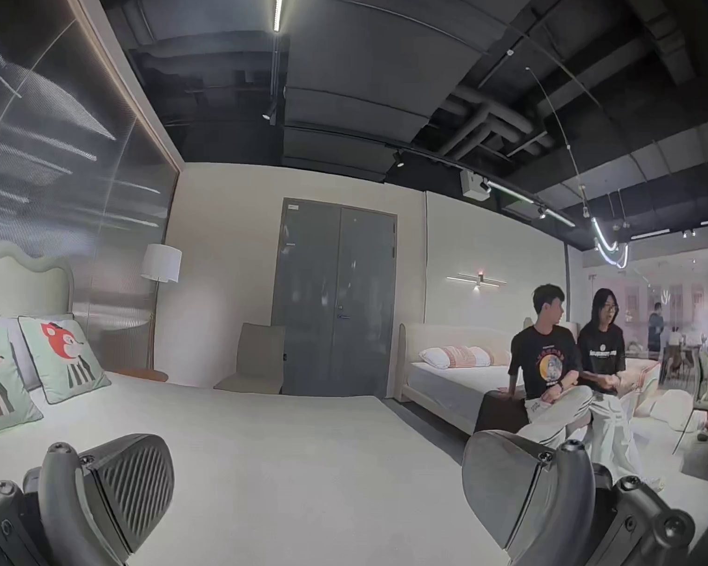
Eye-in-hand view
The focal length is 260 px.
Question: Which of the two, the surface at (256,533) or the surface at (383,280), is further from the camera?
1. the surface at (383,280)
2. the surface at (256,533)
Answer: 1.

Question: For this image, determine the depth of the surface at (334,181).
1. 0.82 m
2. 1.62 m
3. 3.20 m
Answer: 3.

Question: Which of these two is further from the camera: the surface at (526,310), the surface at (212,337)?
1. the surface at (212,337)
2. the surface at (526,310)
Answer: 2.

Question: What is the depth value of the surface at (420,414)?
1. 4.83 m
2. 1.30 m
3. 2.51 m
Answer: 3.

